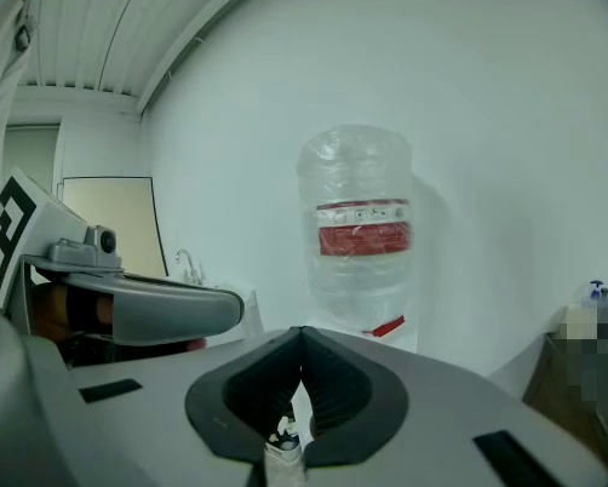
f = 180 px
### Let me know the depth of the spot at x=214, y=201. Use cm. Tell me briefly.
The estimated depth of the spot at x=214, y=201 from the camera is 95.1 centimeters.

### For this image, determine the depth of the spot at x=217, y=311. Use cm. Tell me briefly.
The spot at x=217, y=311 appears at a camera distance of 11.0 centimeters.

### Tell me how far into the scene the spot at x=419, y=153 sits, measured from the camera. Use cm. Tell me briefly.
The spot at x=419, y=153 has a depth from the camera of 44.0 centimeters.

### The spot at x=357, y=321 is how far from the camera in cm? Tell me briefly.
Relative to the camera, the spot at x=357, y=321 sits at a depth of 36.4 centimeters.

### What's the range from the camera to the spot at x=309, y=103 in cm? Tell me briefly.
From where the picture was taken, the spot at x=309, y=103 is about 58.6 centimeters away.

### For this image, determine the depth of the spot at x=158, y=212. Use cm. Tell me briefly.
The distance between the lens and the spot at x=158, y=212 is 147.3 centimeters.

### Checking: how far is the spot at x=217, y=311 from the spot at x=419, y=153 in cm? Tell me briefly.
From the spot at x=217, y=311 to the spot at x=419, y=153 it is 59.2 centimeters.

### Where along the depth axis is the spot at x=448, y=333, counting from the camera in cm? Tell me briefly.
From the lens, the spot at x=448, y=333 is about 45.6 centimeters away.

